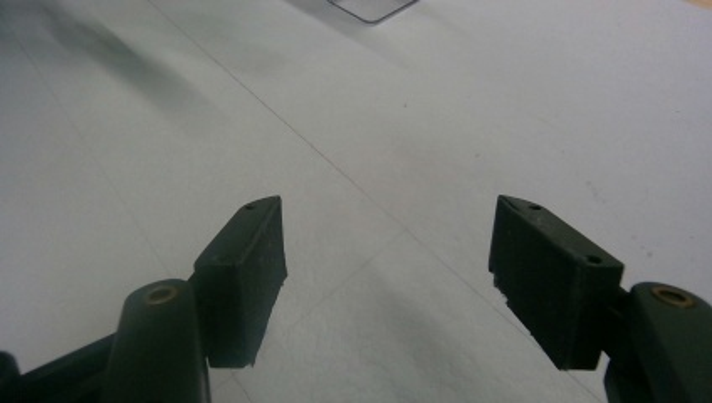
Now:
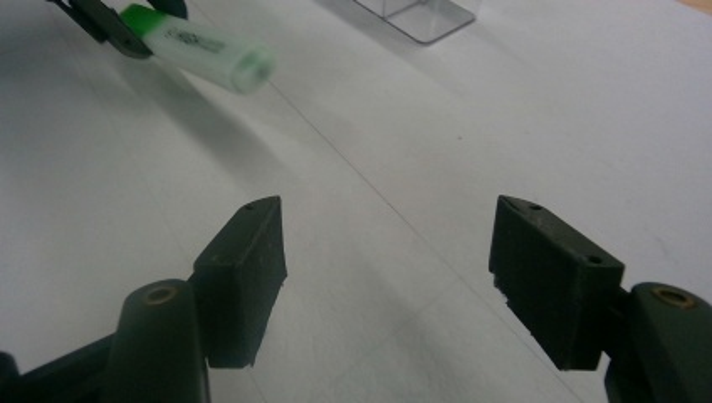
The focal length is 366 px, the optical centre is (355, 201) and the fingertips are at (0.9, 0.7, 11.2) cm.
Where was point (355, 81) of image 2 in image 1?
[305, 61]
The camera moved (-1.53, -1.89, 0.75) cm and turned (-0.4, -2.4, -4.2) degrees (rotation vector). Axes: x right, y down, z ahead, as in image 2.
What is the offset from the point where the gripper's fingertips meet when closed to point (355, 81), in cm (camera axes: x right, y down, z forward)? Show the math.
Same point in image 1: (305, 61)
Lens distortion: small
Corrected for the turn = (305, 61) rotated by (0.4, 2.4, 4.2) degrees = (331, 56)
Parallax in y = 56 - 81 = -25 px
Pixels from centre = 56 - 201 = -145 px
Depth = (focal length * move down - pixels from centre * move ahead) / parallax = (366 * (-1.89) - (-145) * 0.75) / (-25) = (-691.74 - (-108.75)) / (-25) = -582.99 / (-25) = 23.3 cm
Right of the camera = (x - centre x) * depth / focal length = (355 - 355) * 23.3 / 366 = 0.0 cm
Down from the camera = (y - centre y) * depth / focal length = (81 - 201) * 23.3 / 366 = -7.6 cm
Offset = (right, down, depth) - fingertips = (0.0, -7.6, 23.3) - (0.9, 0.7, 11.2) = (-0.9, -8.3, 12.1) cm
Between the fingers? no
